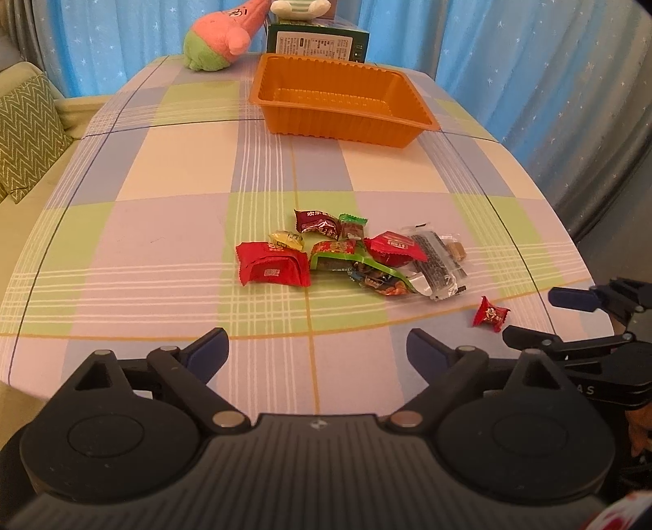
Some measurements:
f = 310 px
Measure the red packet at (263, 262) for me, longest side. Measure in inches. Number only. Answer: 2.3
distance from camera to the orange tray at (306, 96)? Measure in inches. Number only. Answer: 19.5
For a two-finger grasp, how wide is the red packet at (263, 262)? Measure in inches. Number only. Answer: 1.3
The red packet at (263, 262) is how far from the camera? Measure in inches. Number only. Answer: 9.9
